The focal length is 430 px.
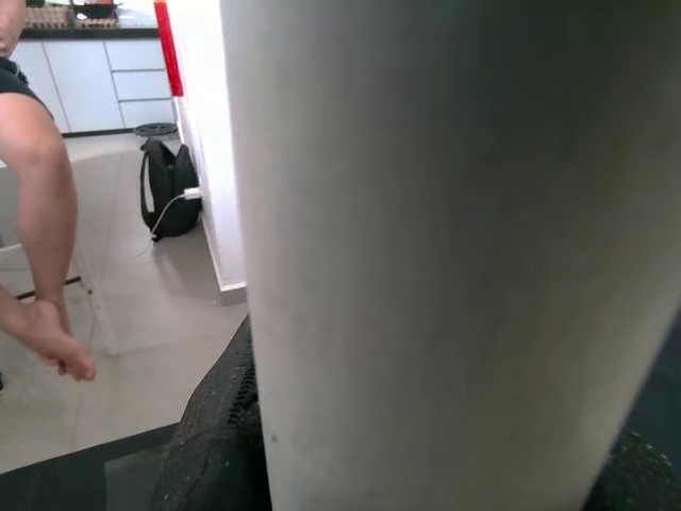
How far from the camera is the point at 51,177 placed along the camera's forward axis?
0.858 metres

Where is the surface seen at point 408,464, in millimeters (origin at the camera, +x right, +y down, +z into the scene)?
(10, 30, 61)

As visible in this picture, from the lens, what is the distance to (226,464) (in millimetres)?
61

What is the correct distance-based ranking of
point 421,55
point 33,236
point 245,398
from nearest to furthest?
point 421,55, point 245,398, point 33,236

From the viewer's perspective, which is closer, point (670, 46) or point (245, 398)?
point (670, 46)

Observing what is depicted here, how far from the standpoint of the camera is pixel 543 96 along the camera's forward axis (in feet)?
0.131

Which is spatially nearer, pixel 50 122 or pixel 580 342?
pixel 580 342

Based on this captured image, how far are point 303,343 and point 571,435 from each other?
40mm

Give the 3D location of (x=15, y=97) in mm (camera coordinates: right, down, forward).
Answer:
(-664, -328, 868)

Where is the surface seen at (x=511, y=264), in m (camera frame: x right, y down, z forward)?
(0.019, 0.001, 0.046)

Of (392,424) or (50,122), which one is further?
(50,122)

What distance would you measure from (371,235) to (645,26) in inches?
1.26

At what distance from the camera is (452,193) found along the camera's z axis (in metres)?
0.043

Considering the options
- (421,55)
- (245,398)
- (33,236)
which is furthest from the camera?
(33,236)

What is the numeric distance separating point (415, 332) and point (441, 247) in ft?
0.037

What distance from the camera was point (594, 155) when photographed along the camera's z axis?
4.2cm

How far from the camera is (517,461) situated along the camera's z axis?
6.1 cm

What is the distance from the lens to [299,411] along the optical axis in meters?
0.061

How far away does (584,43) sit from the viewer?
38 millimetres

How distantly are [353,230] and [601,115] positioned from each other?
27mm

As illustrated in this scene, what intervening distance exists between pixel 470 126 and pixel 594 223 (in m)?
0.018

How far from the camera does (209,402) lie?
6.6 cm
